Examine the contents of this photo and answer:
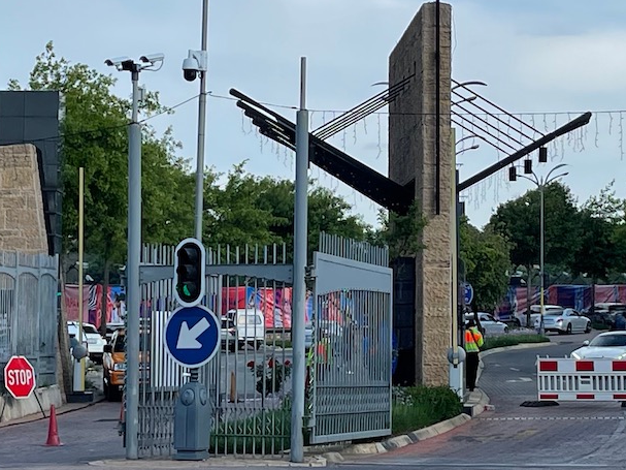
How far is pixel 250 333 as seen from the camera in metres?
21.7

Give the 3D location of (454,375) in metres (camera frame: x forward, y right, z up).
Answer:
(32.63, 3.01, -2.98)

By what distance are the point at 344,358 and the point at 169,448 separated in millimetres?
2832

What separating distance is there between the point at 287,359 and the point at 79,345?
18847 millimetres

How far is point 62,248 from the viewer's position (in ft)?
164

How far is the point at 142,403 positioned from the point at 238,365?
5.24 feet

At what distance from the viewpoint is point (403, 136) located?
36666 millimetres

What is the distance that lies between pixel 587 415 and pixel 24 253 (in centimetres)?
1361

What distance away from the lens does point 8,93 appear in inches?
1684

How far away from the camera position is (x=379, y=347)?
2376 centimetres

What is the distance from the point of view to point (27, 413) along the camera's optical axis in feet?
111

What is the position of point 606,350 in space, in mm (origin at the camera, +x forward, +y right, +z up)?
(34659, 6681, -2631)

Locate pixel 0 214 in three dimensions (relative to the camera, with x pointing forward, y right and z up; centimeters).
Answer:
(3965, -792, 53)

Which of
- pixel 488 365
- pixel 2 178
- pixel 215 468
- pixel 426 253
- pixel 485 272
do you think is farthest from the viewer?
pixel 485 272

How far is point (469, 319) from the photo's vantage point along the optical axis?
45.9 meters

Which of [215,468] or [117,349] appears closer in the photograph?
[215,468]

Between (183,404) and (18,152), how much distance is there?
1963 cm

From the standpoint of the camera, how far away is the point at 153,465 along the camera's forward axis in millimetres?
21166

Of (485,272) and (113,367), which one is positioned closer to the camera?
(113,367)

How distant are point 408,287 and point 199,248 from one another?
14.2m

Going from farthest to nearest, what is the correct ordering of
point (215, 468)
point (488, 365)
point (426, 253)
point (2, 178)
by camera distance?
point (488, 365) → point (2, 178) → point (426, 253) → point (215, 468)

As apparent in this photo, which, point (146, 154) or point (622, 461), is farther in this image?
point (146, 154)

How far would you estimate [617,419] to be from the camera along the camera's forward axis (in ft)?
95.8
